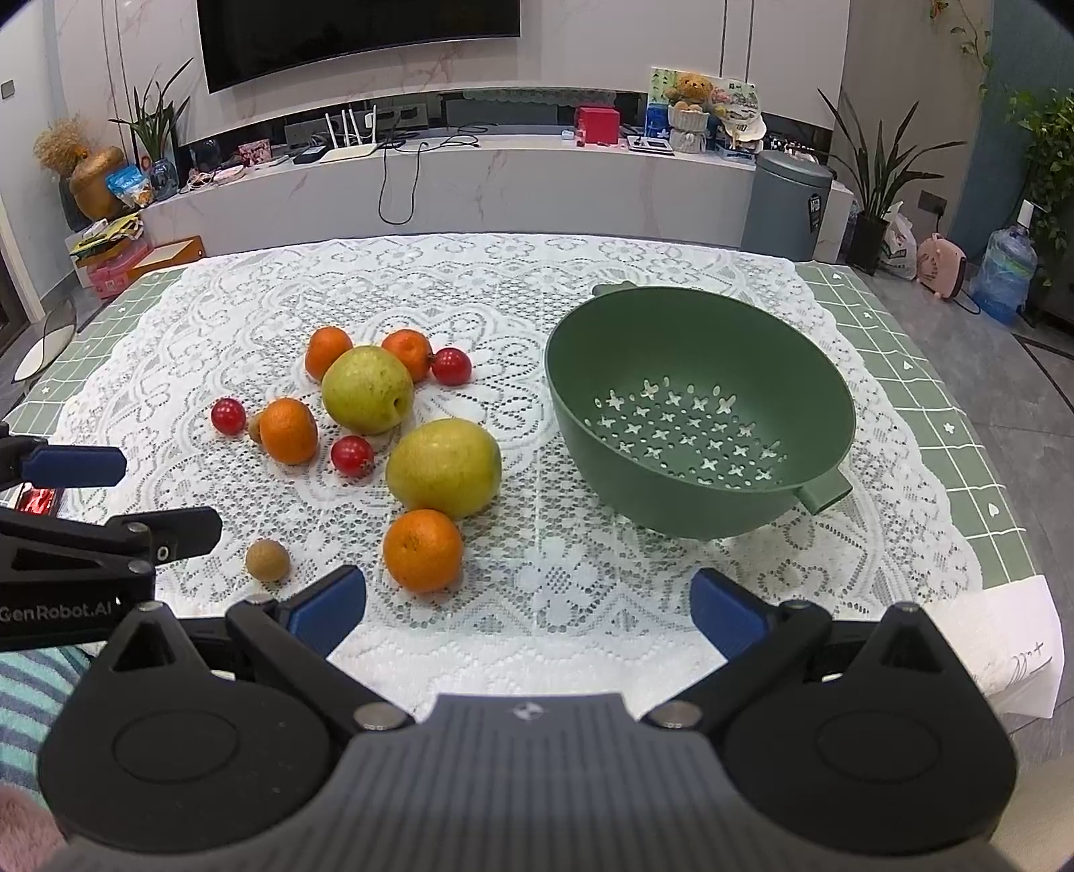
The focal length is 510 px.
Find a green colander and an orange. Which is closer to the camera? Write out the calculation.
Green colander: pixel (699, 413), depth ≈ 37.5 cm
Orange: pixel (423, 543), depth ≈ 25.5 cm
Comparison: 25.5 < 37.5
Answer: orange
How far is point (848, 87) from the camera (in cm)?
120.8
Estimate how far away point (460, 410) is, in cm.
37.8
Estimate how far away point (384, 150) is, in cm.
144.2
